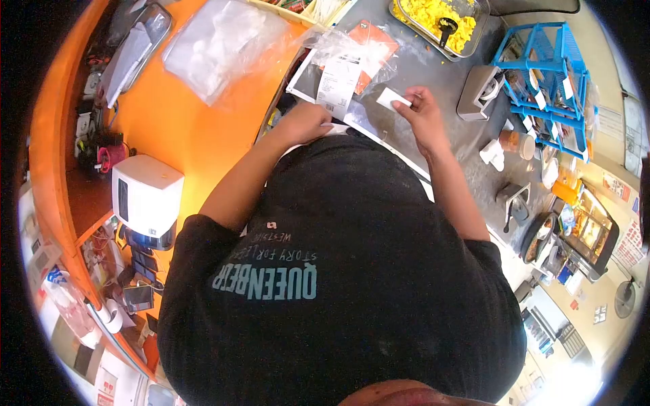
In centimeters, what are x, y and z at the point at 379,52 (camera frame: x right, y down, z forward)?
(8.6, -33.3, 36.6)

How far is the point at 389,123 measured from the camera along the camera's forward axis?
525 millimetres

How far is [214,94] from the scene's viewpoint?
418mm

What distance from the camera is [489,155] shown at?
0.59 meters

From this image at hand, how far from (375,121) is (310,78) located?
0.20m

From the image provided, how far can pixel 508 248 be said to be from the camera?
8.207ft

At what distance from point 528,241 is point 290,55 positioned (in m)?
1.44

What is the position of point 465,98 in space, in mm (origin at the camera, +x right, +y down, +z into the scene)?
(390, -327, 506)

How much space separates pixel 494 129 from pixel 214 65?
35.49 inches

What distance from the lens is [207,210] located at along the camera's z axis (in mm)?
302

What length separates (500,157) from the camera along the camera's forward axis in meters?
0.59

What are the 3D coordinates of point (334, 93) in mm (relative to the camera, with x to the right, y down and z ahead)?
(-13, -247, 425)

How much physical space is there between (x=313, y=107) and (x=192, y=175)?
422 millimetres

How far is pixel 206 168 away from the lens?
50.6 cm

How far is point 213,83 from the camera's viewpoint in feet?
1.31

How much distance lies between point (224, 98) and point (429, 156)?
0.51 meters

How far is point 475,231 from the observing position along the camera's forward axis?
325mm
